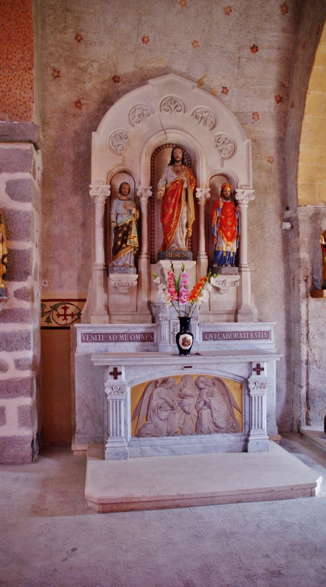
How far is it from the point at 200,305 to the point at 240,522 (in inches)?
88.4

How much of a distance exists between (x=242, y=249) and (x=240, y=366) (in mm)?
1557

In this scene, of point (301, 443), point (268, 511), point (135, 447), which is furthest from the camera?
point (301, 443)

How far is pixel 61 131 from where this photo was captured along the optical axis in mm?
5262

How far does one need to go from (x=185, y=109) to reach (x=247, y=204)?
1374 millimetres

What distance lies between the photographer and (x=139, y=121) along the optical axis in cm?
522

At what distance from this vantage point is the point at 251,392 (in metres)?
4.40

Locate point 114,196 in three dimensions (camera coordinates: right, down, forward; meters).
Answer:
(-0.58, -1.16, 5.27)

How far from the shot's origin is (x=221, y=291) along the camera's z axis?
5.29 metres

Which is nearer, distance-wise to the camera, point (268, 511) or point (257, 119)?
point (268, 511)

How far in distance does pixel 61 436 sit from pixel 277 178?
4.17 meters

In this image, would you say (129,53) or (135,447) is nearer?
(135,447)

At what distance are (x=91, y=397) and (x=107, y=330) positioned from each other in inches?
29.6

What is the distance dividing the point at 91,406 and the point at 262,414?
1.81 m

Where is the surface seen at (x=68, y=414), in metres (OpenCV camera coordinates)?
(-1.11, 1.43, 5.20)

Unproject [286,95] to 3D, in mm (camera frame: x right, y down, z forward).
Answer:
(1585, -2545, 5637)

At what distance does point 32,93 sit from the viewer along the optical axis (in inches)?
182

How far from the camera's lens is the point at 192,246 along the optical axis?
5441 millimetres

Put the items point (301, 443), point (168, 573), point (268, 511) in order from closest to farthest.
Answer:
point (168, 573)
point (268, 511)
point (301, 443)

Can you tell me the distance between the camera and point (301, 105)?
5359 millimetres

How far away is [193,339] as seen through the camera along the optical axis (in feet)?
15.6

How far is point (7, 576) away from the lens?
2588 millimetres

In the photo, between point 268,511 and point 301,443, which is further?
point 301,443
